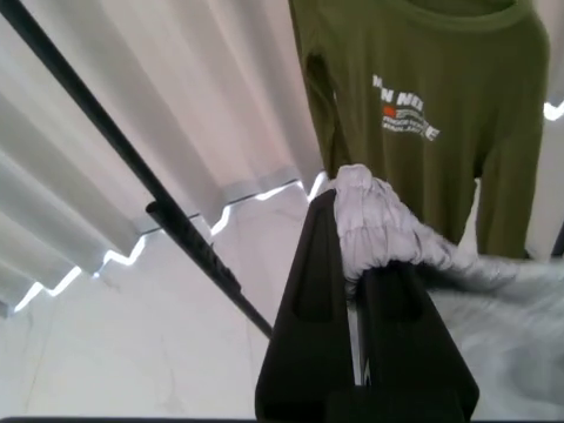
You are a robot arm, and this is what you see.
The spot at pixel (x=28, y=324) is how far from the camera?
1.6 m
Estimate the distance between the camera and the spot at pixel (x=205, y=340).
1.3 m
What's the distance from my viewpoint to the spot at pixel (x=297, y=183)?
1.6 m
